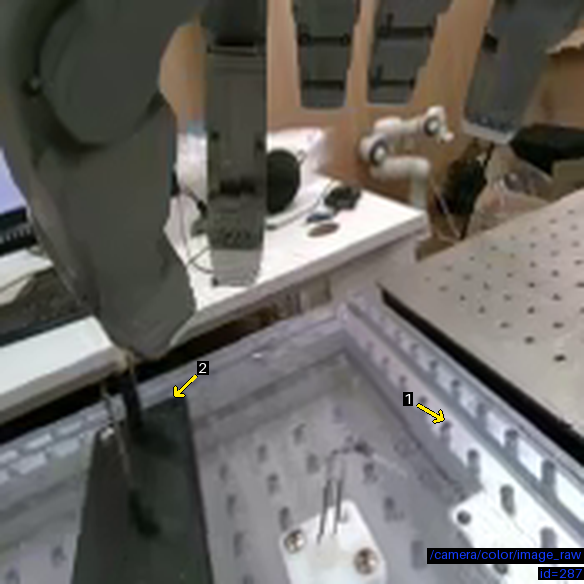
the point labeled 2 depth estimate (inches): 14.0
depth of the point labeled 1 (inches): 10.7
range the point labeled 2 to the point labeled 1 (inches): 7.8
